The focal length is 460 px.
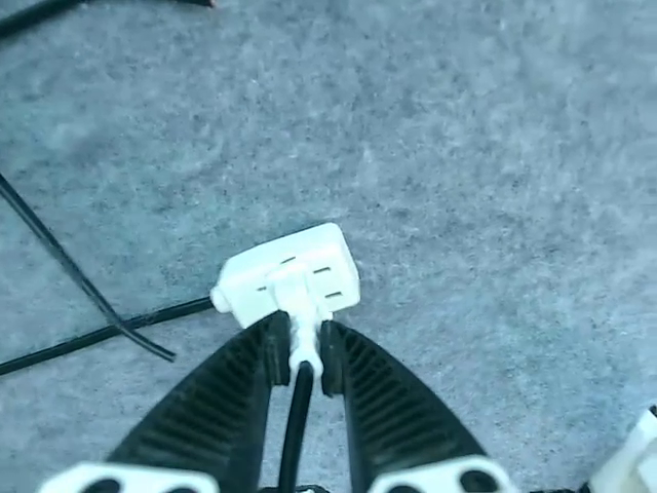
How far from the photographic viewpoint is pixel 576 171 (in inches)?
7.06

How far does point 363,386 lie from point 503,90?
4.73 inches

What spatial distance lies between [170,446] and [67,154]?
133 mm

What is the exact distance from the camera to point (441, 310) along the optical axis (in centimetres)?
20.3

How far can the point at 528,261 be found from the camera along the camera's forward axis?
0.195m

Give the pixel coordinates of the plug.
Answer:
(294, 298)

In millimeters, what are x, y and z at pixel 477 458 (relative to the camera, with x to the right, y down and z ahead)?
(24, 37, 81)

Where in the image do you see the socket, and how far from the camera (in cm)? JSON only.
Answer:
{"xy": [335, 262], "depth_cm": 16.5}

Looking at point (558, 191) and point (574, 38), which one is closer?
point (574, 38)

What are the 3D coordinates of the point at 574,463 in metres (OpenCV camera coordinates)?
(0.124, 0.114, 0.244)

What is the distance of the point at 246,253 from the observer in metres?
0.182

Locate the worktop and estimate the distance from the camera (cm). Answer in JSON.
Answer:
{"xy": [492, 153], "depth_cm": 17.6}

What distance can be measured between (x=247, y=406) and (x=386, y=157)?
0.363 ft

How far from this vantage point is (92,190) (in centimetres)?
17.7

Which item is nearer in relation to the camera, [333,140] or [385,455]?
[385,455]

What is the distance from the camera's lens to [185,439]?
0.277 ft

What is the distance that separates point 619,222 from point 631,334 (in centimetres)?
5.8

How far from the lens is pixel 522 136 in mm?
173

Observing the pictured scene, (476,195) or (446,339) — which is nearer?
(476,195)

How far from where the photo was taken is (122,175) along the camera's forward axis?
0.574ft
